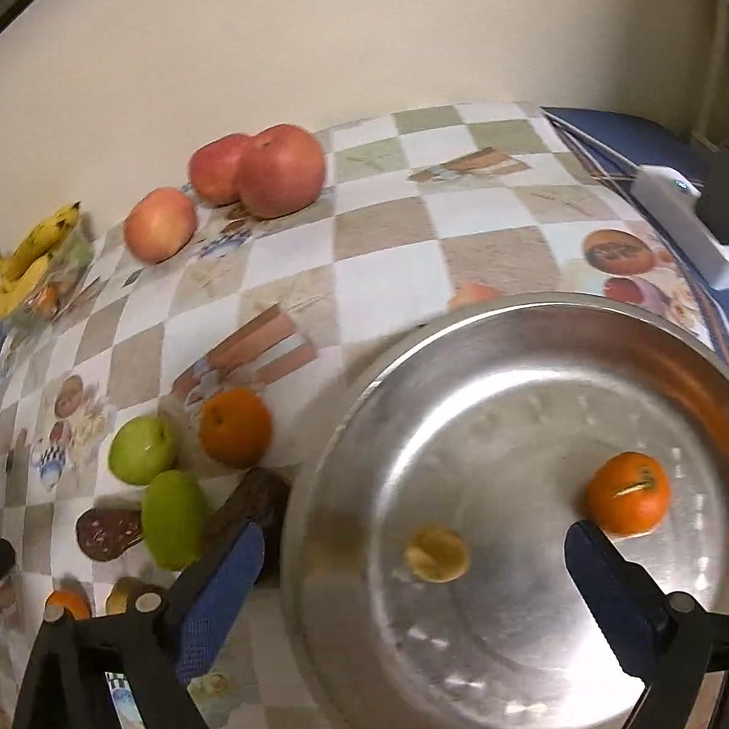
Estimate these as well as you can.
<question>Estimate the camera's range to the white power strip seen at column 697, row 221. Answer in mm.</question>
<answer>183 mm</answer>
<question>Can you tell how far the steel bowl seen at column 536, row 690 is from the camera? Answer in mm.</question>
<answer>127 mm</answer>
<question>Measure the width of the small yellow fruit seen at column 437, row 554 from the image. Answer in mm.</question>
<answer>26 mm</answer>
